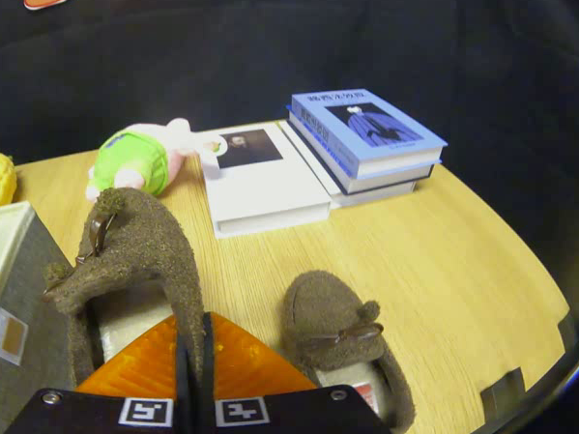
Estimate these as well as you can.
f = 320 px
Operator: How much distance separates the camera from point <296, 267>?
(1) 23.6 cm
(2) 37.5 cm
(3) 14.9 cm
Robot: 2
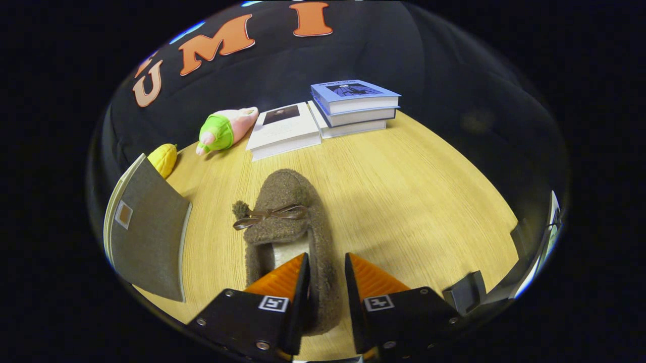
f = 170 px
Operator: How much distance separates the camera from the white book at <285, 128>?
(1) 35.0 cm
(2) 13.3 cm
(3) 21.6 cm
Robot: 1
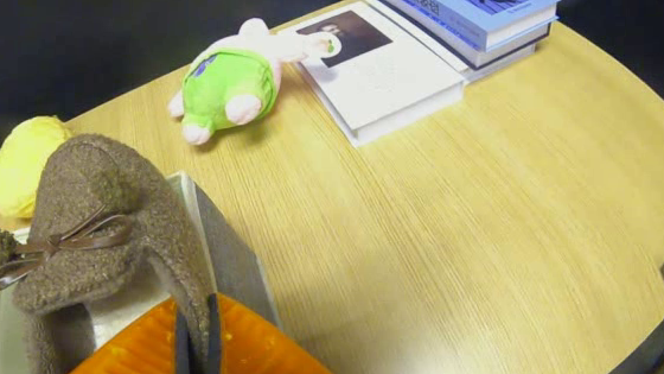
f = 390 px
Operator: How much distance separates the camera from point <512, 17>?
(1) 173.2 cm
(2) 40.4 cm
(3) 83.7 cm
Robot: 2
